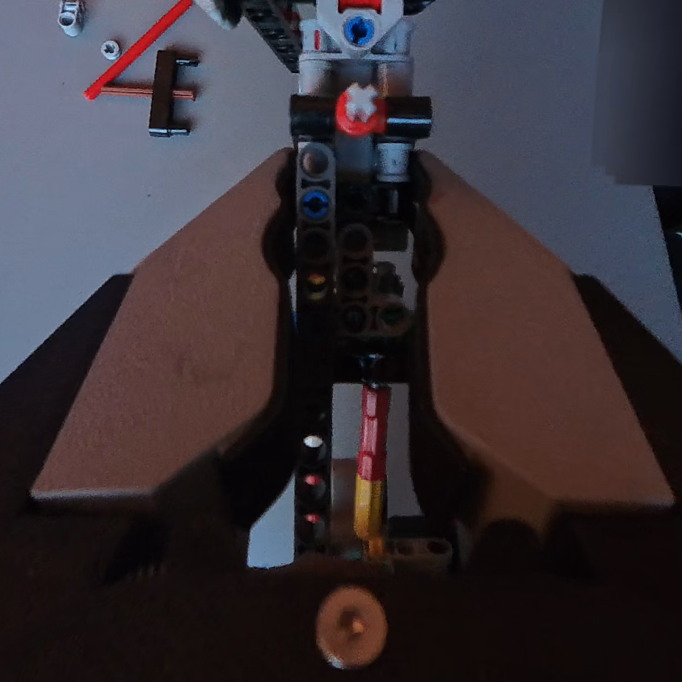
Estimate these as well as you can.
Input: Is it the spot at pixel (296, 593) or the spot at pixel (390, 365) that's farther from the camera?
Output: spot at pixel (390, 365)
Input: From the camera's point of view, is the spot at pixel (345, 74) more than 200mm away? (Y/N)
Output: N
Input: Check: the spot at pixel (390, 446) nearer than 600mm to camera? (Y/N)
Output: Y
Input: Not the pixel distance, the real one: how far is the spot at pixel (423, 176) from the spot at pixel (345, 74), in millimeters? Leave out the unit.
Output: 25
Input: Need to know if the spot at pixel (544, 54) is further from the camera than the spot at pixel (374, 344). (Y/N)
Output: Y
Input: Is the spot at pixel (423, 176) less than 50mm out from the lens? (Y/N)
Output: N
Input: Please estimate how far the spot at pixel (544, 54) lies from the spot at pixel (374, 344). (in millimeters) Leave out the unit.
Output: 209
